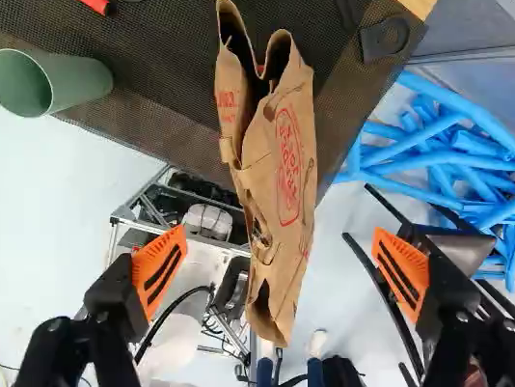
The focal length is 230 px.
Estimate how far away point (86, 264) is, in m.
1.365
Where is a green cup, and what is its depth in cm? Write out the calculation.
Pixel: (34, 83)
Endpoints: (46, 113), (49, 53)
Span in pixels = √((49 − 46)² + (113 − 53)²) = 60 px
Real span ≈ 8.9 cm
Distance from the camera = focal length × real span / span in pixels = 230 × 8.9 / 60 = 34.1 cm
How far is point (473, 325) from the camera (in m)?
0.101
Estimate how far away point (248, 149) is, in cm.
21.5
